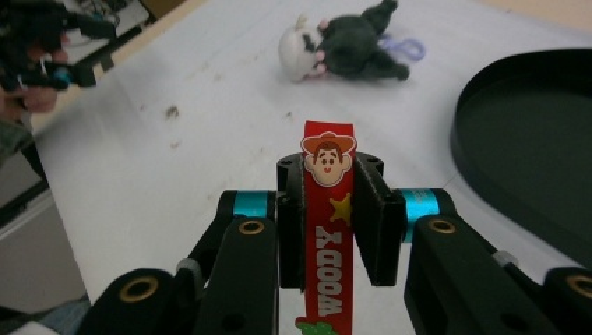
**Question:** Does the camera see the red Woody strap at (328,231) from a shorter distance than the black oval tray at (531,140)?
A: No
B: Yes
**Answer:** B

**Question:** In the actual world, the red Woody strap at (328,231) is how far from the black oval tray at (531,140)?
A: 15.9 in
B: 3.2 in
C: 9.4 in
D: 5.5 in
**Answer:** C

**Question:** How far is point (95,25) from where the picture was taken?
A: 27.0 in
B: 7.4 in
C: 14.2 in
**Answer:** C

